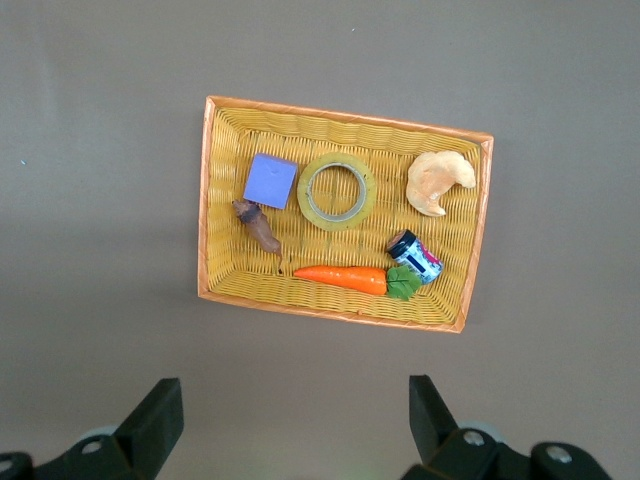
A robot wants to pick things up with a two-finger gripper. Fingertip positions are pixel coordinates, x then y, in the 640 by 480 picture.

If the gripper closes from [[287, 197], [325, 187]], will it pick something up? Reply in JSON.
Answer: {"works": false, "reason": "blocked"}

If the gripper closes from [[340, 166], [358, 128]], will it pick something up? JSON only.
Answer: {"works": false, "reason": "blocked"}

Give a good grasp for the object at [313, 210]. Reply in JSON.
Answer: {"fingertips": [[308, 226], [326, 204]]}

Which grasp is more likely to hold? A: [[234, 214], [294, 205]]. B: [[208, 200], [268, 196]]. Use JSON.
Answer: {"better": "A", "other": "finger_hits_object"}

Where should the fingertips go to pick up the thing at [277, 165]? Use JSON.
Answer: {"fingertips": [[230, 196], [291, 211]]}

